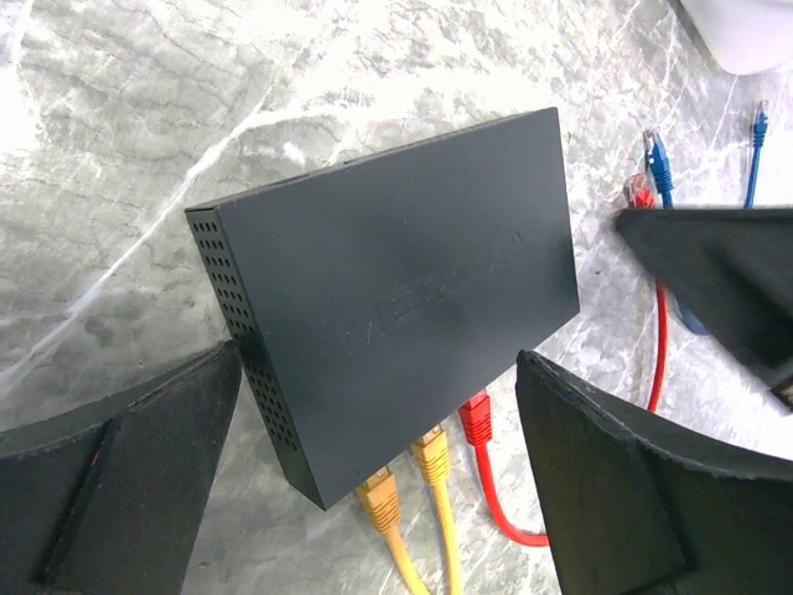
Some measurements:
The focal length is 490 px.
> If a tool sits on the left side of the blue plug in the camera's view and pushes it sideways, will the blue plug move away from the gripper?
yes
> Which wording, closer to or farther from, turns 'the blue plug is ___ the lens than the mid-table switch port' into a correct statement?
farther from
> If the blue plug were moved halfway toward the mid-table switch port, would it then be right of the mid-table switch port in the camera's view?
yes
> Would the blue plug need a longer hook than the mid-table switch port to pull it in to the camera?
yes
